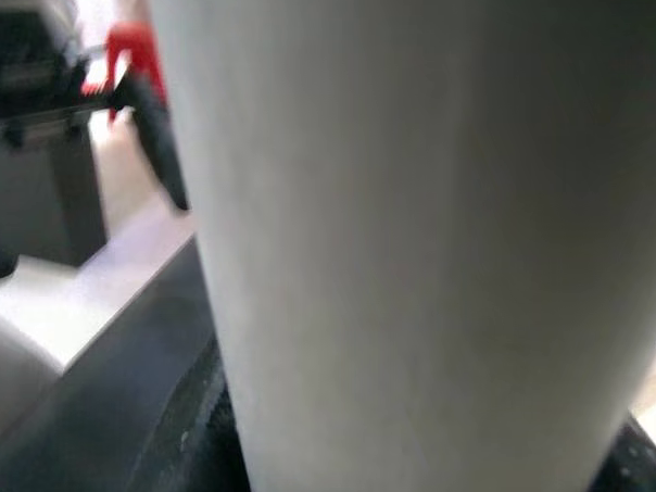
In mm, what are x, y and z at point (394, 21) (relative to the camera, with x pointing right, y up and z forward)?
(5, 18, 35)

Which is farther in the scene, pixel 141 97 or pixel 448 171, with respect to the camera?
pixel 141 97

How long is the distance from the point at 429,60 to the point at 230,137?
0.81 inches

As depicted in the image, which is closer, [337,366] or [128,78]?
[337,366]

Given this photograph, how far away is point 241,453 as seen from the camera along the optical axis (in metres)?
0.06

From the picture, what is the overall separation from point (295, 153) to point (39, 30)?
20.5 centimetres

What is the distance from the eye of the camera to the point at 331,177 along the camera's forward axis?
0.136 ft

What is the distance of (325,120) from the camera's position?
0.129ft

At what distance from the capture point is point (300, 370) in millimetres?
54

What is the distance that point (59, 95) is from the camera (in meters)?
0.21

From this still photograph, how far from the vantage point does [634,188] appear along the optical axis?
40 mm

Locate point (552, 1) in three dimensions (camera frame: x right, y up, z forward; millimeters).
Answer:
(17, 19, 33)

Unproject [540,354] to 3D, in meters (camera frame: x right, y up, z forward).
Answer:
(0.024, -0.012, 0.048)

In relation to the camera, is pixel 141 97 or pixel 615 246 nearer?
pixel 615 246

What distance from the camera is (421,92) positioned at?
37 millimetres

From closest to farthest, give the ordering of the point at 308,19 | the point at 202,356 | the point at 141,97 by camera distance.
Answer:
the point at 308,19
the point at 202,356
the point at 141,97

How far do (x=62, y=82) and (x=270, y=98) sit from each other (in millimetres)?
215

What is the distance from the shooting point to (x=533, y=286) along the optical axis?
0.04 metres

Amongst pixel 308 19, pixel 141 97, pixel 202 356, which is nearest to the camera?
pixel 308 19

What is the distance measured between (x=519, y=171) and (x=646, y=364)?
0.04m

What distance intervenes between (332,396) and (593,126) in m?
0.04

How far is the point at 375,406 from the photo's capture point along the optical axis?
53 mm
